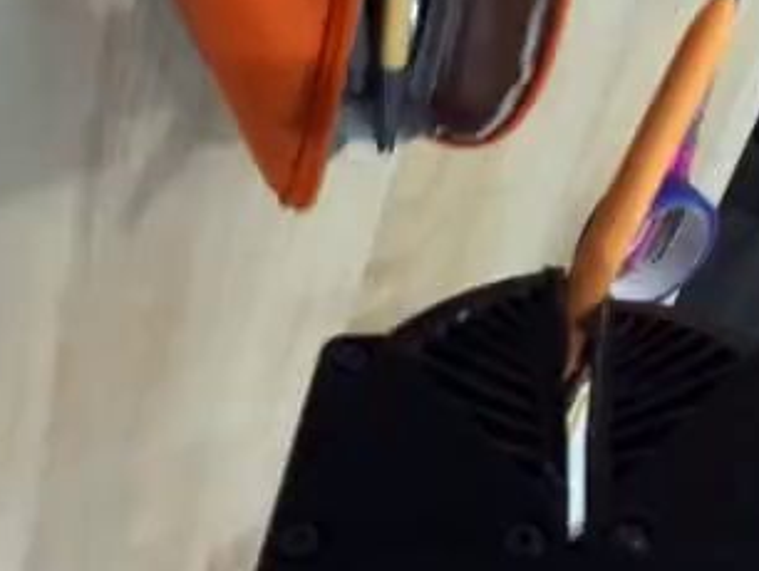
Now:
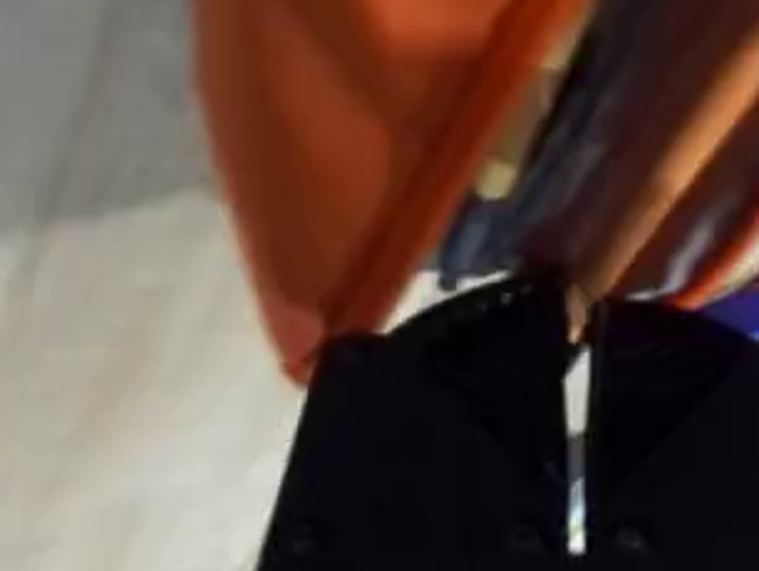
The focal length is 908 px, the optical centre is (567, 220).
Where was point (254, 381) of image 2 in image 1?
[269, 300]
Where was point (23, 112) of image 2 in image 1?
[61, 84]
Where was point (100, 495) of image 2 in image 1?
[168, 439]
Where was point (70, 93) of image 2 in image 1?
[89, 64]
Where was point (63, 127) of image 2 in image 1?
[89, 93]
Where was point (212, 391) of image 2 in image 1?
[235, 323]
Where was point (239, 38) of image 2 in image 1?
out of view
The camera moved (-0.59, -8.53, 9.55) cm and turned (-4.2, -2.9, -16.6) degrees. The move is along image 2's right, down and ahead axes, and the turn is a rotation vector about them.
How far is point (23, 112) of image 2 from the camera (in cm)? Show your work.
Same point in image 1: (61, 84)
Lens distortion: small
Without the rotation = (61, 84) rotated by (4.2, 2.9, 16.6) degrees = (178, -112)
Shift in y = -112 - 112 = -224 px
Pixels from centre = -112 - 220 = -332 px
Depth = (focal length * move down - pixels from centre * move ahead) / shift = (908 * (-8.53) - (-332) * 9.55) / (-224) = (-7745.24 - (-3170.6)) / (-224) = -4574.64 / (-224) = 20.4 cm
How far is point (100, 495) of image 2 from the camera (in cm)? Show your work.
Same point in image 1: (168, 439)
Lens distortion: small
Without the rotation = (168, 439) rotated by (4.2, 2.9, 16.6) degrees = (190, 255)
Shift in y = 255 - 495 = -240 px
Pixels from centre = 255 - 220 = 35 px
Depth = (focal length * move down - pixels from centre * move ahead) / shift = (908 * (-8.53) - 35 * 9.55) / (-240) = (-7745.24 - 334.25) / (-240) = -8079.49 / (-240) = 33.7 cm
